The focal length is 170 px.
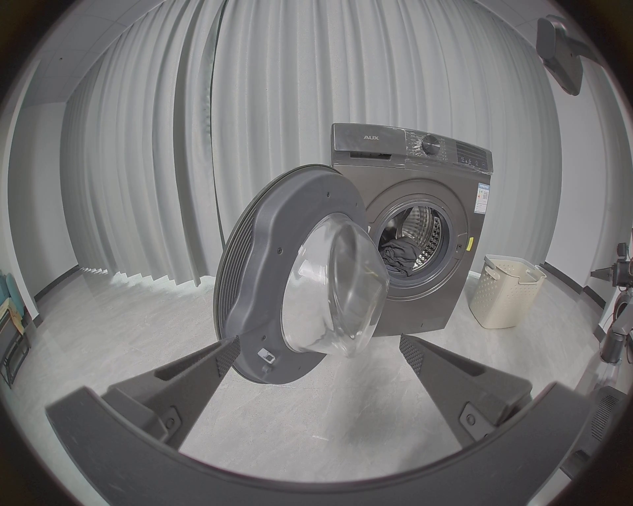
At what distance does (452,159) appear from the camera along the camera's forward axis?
1.357 ft

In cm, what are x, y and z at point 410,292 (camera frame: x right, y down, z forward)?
(38.5, 16.1, 63.0)

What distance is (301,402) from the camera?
19.21 inches

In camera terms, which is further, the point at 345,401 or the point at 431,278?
the point at 431,278

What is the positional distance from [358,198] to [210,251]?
47.87 inches

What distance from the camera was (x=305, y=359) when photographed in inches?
13.13

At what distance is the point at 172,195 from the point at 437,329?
1735 mm

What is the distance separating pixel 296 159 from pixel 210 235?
802 millimetres

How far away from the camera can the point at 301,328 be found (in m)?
0.246

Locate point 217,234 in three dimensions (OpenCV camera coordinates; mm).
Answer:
(-698, -134, 1121)

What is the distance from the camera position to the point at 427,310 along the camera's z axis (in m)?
0.660

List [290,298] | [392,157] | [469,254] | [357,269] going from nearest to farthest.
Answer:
[290,298] → [357,269] → [392,157] → [469,254]

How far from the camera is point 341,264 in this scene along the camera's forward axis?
27.6 cm

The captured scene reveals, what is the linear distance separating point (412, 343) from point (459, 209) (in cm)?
64.9

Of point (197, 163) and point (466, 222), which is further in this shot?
point (197, 163)

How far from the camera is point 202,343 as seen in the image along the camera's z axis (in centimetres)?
69.8

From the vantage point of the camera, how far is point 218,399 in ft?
1.524

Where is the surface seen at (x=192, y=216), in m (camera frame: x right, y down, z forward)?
(-0.849, -0.254, 1.021)

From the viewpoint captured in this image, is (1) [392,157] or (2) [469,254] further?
(2) [469,254]

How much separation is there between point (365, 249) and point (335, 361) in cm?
55.8

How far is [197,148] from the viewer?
85.4 centimetres

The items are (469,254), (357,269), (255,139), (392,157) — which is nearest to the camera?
(357,269)

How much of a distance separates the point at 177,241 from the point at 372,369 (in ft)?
4.570
